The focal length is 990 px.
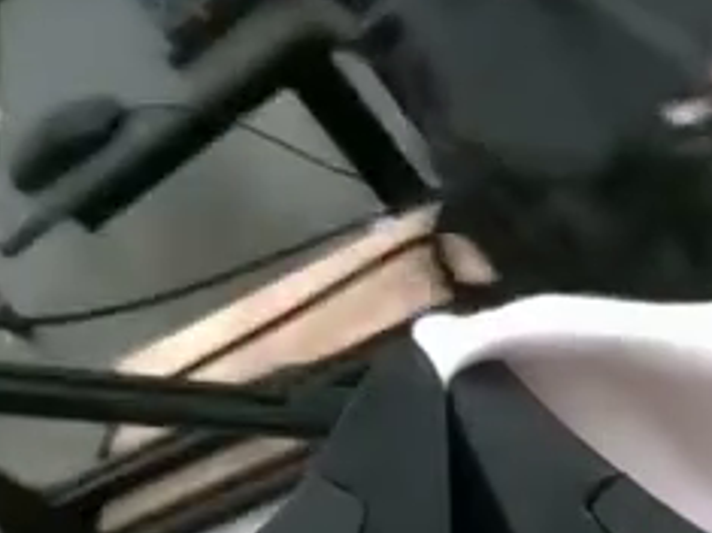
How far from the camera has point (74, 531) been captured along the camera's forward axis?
1.882 feet

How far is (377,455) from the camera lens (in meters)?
0.077

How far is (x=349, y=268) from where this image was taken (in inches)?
21.81

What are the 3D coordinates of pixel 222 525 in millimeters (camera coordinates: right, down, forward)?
(-73, 140, 537)

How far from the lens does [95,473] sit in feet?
1.924

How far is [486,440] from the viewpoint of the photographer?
0.268 feet

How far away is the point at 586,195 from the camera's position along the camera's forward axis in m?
0.280

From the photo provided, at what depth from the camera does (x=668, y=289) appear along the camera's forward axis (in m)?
0.279

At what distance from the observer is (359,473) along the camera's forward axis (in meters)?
0.074

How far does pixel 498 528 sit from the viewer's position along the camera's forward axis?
0.075 m
